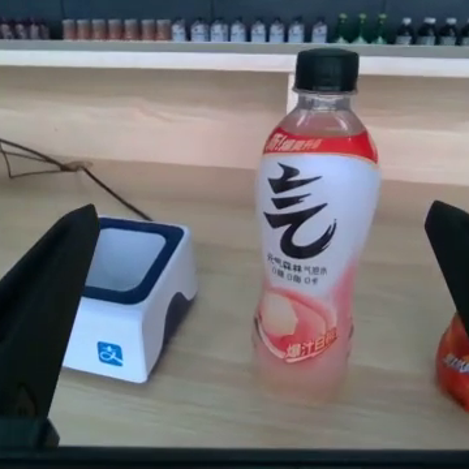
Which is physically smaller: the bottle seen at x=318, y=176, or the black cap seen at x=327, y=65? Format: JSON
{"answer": "black cap"}

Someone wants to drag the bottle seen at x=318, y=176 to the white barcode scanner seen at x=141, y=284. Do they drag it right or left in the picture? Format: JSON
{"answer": "left"}

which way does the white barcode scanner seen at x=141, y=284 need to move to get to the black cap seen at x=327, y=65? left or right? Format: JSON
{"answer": "right"}

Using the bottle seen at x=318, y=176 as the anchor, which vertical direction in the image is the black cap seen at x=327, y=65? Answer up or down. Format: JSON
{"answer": "up"}

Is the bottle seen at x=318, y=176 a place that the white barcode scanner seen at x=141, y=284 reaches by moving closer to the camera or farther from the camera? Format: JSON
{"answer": "closer"}

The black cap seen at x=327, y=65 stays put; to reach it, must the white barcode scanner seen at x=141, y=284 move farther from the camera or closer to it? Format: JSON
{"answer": "closer"}

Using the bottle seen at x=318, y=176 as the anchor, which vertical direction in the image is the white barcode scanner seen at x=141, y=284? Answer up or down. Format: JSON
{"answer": "down"}

